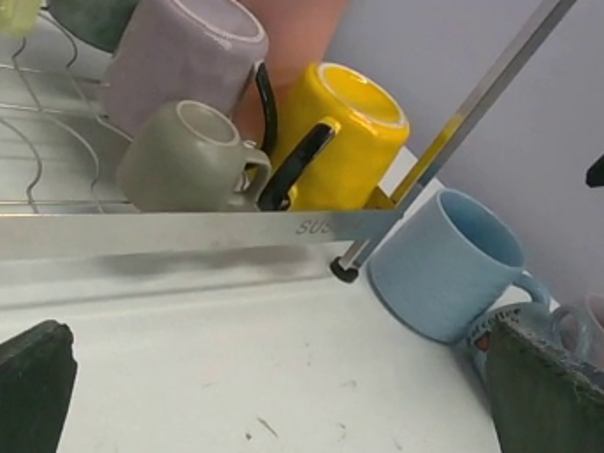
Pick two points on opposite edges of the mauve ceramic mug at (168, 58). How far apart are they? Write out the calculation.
Actual size ≈ 7.9 cm
Endpoints: (124, 33), (237, 98)
Apparent size = √((237 − 124)² + (98 − 33)²) = 130 px
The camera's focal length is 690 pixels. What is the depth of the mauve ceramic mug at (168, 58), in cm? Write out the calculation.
Distance = focal length × actual size / apparent size = 690 × 7.9 / 130 = 41.9 cm
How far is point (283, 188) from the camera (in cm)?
42.0
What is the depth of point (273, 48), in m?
0.478
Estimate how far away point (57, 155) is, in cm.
45.7
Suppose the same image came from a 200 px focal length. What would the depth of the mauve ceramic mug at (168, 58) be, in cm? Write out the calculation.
Distance = focal length × actual size / apparent size = 200 × 7.9 / 130 = 12.2 cm
